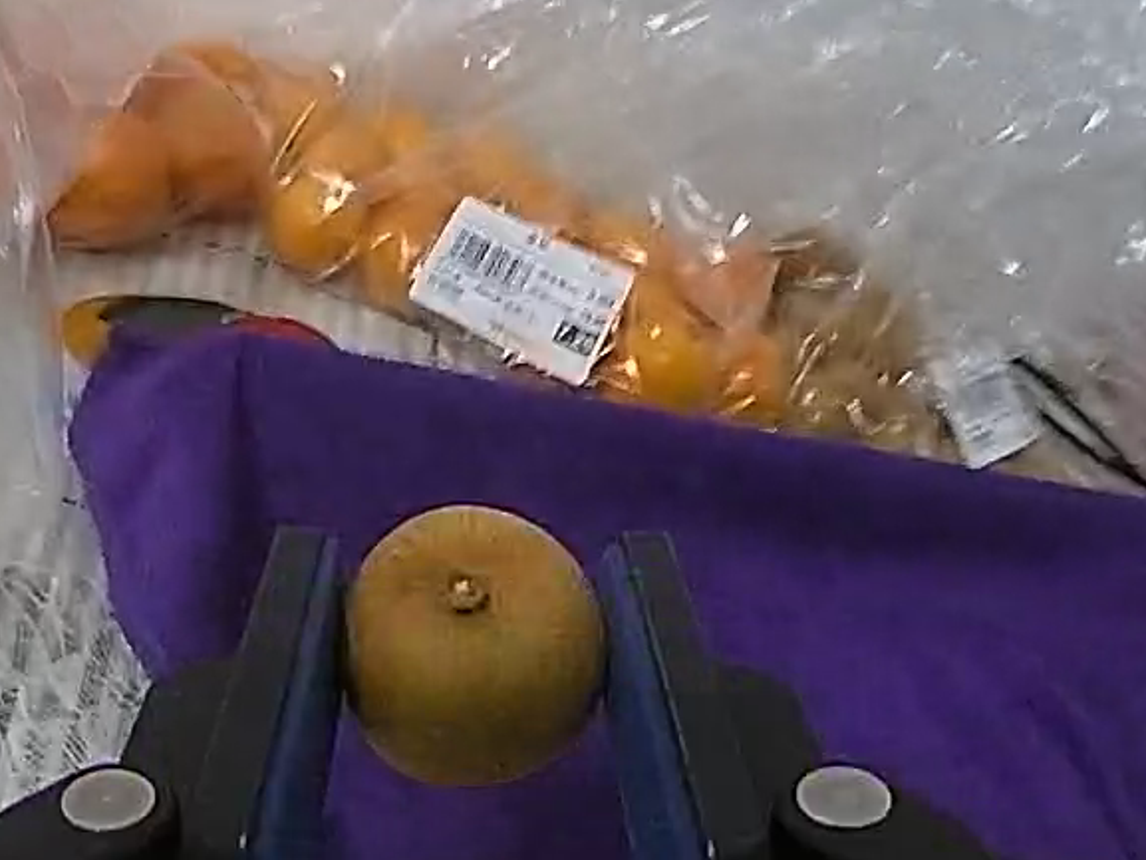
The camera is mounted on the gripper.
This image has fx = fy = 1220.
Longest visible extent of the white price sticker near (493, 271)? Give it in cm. close to 5.8 cm
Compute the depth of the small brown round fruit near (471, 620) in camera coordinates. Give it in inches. About 4.1 in.
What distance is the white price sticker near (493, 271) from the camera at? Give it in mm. That's 355 mm.
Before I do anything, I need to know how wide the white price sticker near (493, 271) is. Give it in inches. That'd be about 1.5 in.
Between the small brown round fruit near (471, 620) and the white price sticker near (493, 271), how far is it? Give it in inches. I get 9.9 in.
